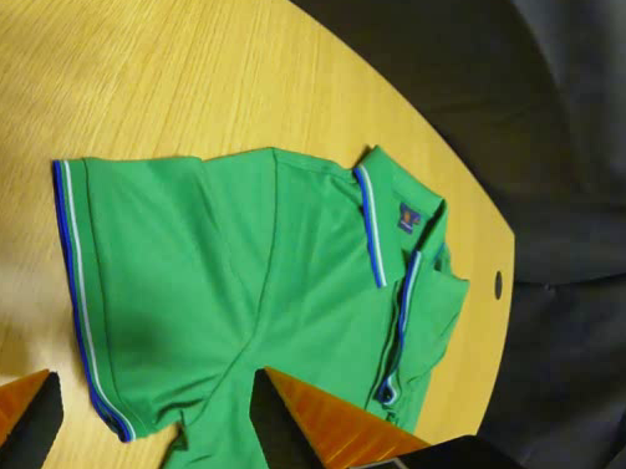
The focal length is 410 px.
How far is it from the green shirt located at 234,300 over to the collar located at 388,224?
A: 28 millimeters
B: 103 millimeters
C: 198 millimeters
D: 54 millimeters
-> C
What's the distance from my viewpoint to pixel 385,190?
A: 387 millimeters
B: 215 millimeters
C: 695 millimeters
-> A
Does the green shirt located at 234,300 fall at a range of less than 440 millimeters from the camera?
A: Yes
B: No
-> A
